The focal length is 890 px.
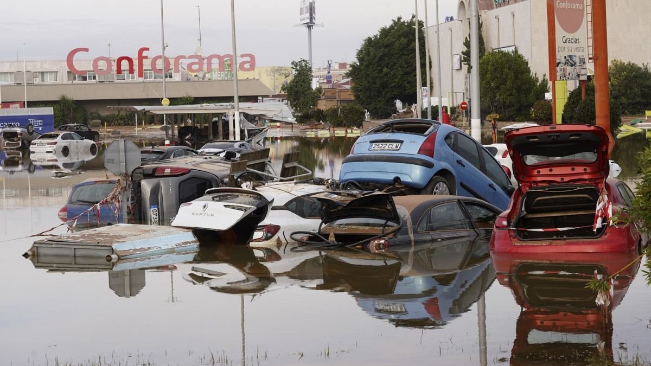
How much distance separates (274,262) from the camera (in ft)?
40.1

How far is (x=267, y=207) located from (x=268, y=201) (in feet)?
0.42

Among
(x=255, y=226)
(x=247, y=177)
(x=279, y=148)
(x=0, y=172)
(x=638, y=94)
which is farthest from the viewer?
(x=638, y=94)

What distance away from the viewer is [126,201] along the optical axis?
15.3 m

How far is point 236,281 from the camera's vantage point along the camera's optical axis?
1102 cm

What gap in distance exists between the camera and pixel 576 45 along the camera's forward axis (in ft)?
108

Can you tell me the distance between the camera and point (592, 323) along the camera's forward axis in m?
8.14

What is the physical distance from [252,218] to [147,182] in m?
2.56

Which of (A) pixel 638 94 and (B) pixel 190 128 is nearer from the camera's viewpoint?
(B) pixel 190 128

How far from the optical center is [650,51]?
248ft

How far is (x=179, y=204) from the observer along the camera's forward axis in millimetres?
15297

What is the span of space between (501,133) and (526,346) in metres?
49.9

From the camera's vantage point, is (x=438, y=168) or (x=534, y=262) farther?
(x=438, y=168)

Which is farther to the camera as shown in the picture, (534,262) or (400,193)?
(400,193)

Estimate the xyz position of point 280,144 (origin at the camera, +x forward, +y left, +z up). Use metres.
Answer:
(53.44, 2.71, 2.31)

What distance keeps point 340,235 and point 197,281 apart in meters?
2.53

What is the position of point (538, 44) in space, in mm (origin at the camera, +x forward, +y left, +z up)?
(72062, -17243, 11174)

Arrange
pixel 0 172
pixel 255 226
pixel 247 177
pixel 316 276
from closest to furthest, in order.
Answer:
pixel 316 276 → pixel 255 226 → pixel 247 177 → pixel 0 172

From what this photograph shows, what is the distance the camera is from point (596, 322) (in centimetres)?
816

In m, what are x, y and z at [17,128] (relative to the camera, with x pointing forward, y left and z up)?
(54.25, 18.72, 3.30)

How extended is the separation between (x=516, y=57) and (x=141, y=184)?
187 ft

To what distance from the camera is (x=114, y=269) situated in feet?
39.3

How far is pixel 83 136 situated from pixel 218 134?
9069 millimetres
